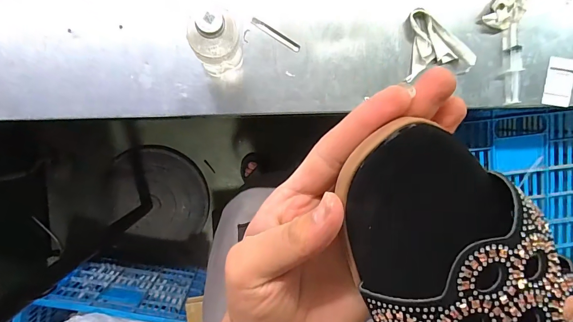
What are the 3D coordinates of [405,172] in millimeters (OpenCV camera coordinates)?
(53, 5, 149)

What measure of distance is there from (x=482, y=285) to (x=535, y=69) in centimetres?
60.6

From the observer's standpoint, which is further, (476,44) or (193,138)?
(193,138)

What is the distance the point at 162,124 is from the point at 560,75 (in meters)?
1.14

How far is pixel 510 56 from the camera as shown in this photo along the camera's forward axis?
0.57m

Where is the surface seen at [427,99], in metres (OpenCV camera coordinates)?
(0.066, -0.029, 0.157)

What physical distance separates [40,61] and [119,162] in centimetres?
79.4

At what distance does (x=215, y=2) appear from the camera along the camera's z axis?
52.4cm

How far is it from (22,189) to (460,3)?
1.36 meters

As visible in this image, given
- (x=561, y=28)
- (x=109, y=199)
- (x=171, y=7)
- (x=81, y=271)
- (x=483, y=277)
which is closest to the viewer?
(x=483, y=277)

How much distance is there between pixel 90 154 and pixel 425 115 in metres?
1.30

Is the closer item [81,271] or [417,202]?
[417,202]

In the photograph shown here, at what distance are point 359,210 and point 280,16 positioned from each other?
46.3cm

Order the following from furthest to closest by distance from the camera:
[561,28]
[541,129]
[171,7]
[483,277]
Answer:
[541,129]
[561,28]
[171,7]
[483,277]

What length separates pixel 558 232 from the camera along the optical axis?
74.6cm

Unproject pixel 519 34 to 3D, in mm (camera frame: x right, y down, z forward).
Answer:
(392, -212, 564)

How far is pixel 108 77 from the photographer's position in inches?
20.20

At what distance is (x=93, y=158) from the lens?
122.1cm

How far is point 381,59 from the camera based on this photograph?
21.69 inches

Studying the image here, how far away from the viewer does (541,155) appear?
71.5cm

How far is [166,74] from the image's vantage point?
0.52 m

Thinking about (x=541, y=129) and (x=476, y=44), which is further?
(x=541, y=129)

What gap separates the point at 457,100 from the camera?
16.5cm
